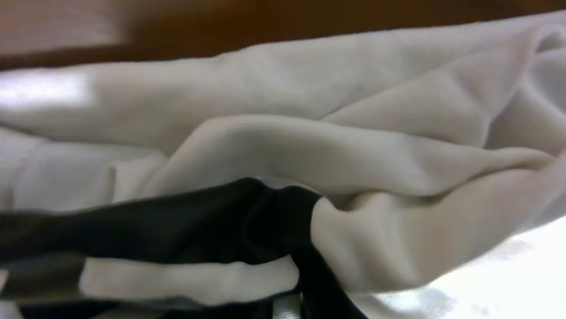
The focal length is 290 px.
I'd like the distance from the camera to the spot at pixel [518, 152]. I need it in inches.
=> 3.8 inches
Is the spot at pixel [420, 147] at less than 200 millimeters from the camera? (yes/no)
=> yes
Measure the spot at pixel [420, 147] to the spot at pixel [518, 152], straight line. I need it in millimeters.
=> 35 millimeters
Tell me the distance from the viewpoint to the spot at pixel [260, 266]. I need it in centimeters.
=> 8.0 centimeters
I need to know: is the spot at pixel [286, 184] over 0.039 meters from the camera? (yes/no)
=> yes
